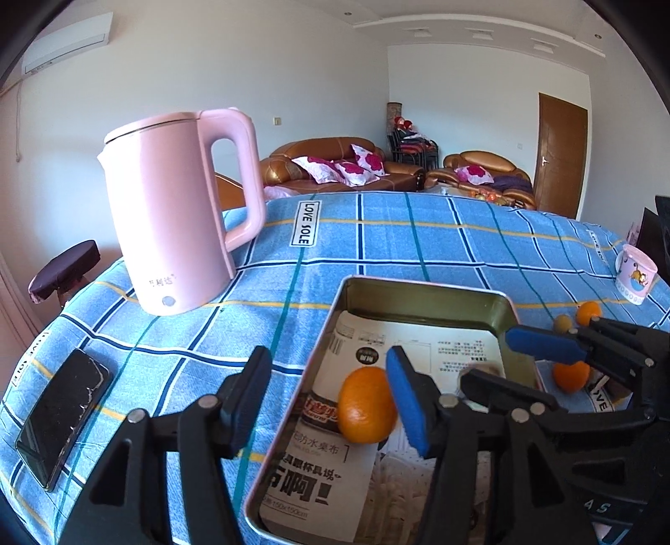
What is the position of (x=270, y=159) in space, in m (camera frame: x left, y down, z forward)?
(0.560, -1.248, 2.245)

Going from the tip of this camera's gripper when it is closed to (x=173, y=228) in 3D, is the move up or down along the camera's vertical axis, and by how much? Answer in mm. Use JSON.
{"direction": "up", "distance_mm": 94}

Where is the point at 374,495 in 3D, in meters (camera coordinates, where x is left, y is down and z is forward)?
(-0.027, 0.120, 0.109)

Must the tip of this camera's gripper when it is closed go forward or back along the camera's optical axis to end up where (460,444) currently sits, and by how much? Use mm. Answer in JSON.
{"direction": "back", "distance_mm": 75}

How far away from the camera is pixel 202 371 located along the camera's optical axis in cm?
18.6

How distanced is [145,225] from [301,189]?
1.88 meters

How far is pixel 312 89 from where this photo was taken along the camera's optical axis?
237.8 cm

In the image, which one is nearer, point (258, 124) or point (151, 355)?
point (151, 355)

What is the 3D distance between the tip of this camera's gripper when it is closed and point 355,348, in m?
0.08

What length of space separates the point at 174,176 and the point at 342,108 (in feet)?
11.55

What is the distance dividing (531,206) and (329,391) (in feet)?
11.42

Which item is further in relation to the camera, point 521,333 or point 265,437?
point 265,437

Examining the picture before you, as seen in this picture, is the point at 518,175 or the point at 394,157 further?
the point at 394,157

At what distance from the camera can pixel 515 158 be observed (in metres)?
2.76

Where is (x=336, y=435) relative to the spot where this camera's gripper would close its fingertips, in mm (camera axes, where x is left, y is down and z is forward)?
(-6, 60, 13)

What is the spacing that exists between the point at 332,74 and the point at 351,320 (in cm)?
357.4

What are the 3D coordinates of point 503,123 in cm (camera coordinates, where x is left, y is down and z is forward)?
(-269.3, -248.9, 260.4)

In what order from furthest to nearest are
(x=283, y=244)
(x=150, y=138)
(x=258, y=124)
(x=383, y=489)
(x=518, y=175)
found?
1. (x=518, y=175)
2. (x=258, y=124)
3. (x=283, y=244)
4. (x=150, y=138)
5. (x=383, y=489)

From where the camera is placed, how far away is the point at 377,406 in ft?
0.42

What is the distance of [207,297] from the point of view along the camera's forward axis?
27.3 centimetres

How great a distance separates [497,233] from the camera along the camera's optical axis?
338 millimetres

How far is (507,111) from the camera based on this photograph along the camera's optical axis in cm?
245.5

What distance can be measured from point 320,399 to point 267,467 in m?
0.07

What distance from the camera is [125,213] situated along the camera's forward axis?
19.4cm

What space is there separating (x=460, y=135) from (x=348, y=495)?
4.47 m

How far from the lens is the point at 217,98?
5.498 feet

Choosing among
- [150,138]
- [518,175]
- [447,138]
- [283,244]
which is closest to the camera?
[150,138]
